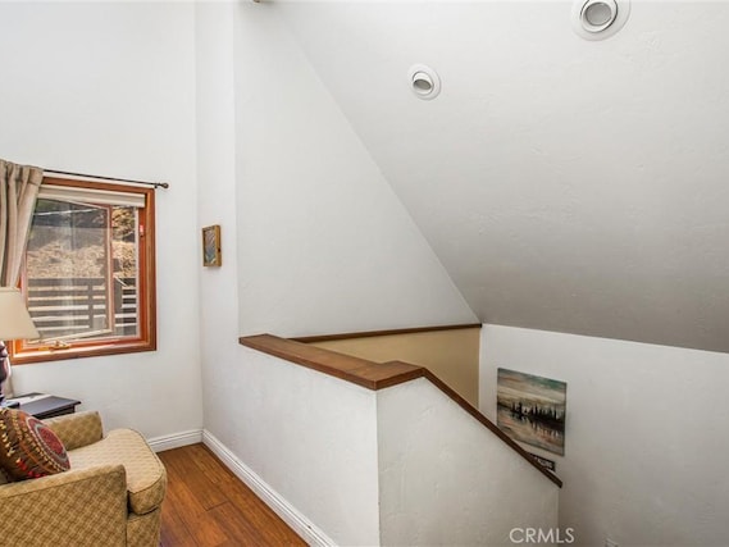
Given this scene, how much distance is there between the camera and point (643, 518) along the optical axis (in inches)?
120

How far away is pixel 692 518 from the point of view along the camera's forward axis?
9.23ft

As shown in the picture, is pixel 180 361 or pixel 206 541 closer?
pixel 206 541

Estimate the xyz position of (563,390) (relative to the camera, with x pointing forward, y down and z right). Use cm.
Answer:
(349, 100, 170)

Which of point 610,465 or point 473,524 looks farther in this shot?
point 610,465

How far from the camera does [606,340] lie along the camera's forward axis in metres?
3.23

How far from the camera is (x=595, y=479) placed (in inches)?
131

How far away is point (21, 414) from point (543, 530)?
293 cm

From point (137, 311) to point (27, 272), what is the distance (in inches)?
28.0

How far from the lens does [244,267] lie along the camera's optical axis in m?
2.54

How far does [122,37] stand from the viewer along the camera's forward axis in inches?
112

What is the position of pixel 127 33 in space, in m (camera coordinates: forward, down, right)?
(2.86, -1.72, -1.71)

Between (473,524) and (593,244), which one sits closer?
(473,524)

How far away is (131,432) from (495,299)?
294 cm

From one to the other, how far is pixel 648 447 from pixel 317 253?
111 inches

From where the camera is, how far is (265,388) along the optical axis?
230cm

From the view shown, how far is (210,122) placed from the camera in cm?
289

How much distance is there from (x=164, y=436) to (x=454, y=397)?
2.33 m

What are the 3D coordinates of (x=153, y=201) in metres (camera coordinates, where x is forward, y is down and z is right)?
(2.94, -0.53, -1.56)

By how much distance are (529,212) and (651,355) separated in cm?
147

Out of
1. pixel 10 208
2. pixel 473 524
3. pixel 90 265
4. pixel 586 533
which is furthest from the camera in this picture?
pixel 586 533

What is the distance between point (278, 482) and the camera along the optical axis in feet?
7.34

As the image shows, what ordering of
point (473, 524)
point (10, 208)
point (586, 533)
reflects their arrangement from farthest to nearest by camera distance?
point (586, 533)
point (10, 208)
point (473, 524)
